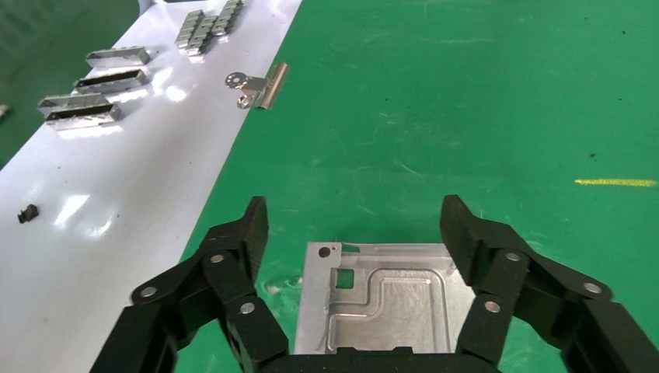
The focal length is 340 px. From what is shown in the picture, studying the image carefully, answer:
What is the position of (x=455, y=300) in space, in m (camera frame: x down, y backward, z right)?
(0.076, -0.233, 0.087)

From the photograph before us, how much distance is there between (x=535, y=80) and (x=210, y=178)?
40.2 cm

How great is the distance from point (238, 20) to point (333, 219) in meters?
0.595

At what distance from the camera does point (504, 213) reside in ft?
0.860

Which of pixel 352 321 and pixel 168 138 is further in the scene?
pixel 168 138

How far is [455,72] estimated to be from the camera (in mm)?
350

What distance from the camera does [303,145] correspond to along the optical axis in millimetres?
326

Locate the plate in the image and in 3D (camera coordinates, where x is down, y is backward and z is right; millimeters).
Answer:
(385, 299), at (77, -240, 39)

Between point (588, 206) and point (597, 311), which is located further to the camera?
point (588, 206)

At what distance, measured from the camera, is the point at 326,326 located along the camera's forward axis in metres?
0.233

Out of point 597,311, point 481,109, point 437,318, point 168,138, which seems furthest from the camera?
point 168,138

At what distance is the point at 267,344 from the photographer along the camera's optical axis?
0.080m

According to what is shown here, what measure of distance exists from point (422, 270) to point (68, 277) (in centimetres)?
41.0

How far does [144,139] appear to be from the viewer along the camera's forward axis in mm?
527

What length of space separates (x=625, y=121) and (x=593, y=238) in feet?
0.409

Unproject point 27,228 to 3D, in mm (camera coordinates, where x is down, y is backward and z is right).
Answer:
(51, -447, -404)

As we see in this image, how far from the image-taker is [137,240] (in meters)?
0.417

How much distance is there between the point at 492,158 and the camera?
0.950 ft
